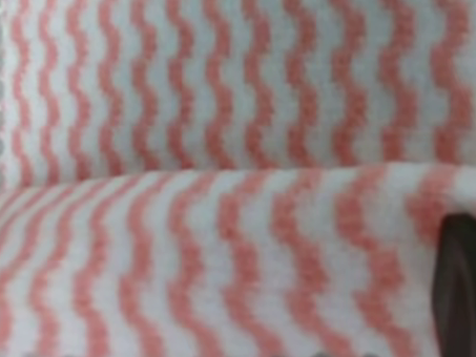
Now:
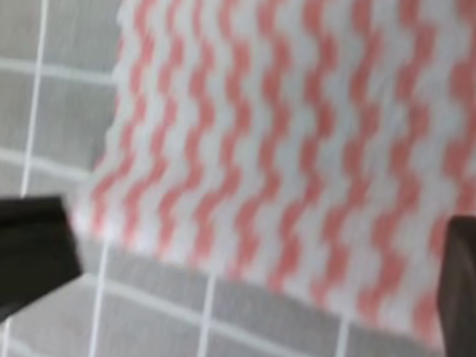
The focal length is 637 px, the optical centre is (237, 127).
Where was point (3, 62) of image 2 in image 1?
out of view
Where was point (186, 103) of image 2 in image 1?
[60, 108]
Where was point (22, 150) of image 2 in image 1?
out of view
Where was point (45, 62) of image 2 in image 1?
out of view
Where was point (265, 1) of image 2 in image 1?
out of view
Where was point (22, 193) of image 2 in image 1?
out of view
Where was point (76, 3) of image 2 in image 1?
out of view
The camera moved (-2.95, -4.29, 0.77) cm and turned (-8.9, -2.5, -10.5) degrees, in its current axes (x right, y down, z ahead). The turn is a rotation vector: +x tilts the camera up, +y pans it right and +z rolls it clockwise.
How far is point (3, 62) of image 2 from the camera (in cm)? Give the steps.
Match in image 1: out of view, so can't triangulate
Depth by eye ≈ 26.3 cm
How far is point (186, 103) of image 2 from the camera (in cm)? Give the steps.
Match in image 1: (60, 108)
Lens distortion: small
Corrected for the turn = (60, 108) rotated by (8.9, 2.5, 10.5) degrees = (102, -21)
Disparity in y = -21 − 103 = -124 px
Pixels from centre = -21 − 127 = -148 px
Depth = (focal length × move down − pixels from centre × move ahead) ÷ disparity = (637 × (-4.29) − (-148) × 0.77) ÷ (-124) = (-2732.73 − (-113.96)) ÷ (-124) = -2618.77 ÷ (-124) = 21.1 cm
